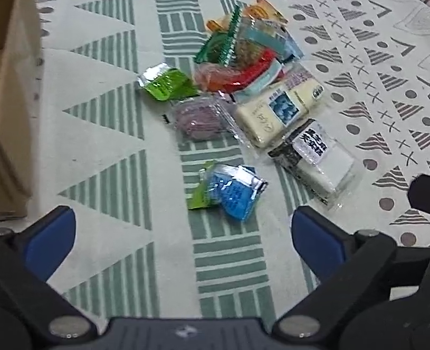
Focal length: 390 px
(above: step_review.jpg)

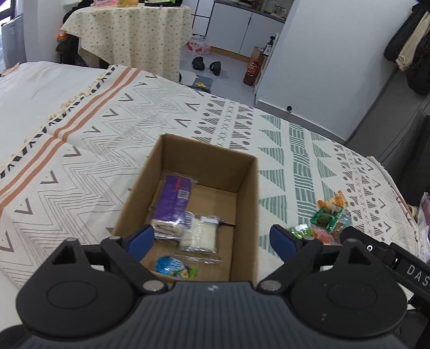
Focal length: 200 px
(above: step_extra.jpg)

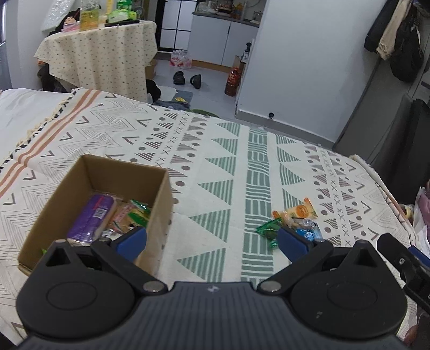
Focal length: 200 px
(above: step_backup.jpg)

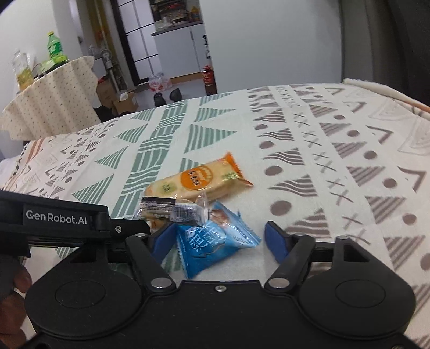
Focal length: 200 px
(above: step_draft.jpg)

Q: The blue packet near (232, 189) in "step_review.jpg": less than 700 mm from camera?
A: Yes.
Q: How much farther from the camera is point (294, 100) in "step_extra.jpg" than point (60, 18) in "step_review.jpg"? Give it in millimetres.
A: 1051 mm.
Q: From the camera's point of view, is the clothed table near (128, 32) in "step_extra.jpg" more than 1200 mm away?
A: No.
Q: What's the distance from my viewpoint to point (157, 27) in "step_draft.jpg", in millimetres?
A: 2014 mm.
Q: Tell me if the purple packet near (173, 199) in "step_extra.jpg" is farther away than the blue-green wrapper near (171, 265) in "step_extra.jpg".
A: Yes.
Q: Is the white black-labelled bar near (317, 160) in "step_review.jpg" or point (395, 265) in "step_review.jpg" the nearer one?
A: Point (395, 265) in "step_review.jpg".
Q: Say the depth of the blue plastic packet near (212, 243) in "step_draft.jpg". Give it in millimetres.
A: 124 mm.
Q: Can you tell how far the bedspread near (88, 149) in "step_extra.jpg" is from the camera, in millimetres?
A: 369 mm.
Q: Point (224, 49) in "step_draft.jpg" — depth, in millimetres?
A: 1132 mm.
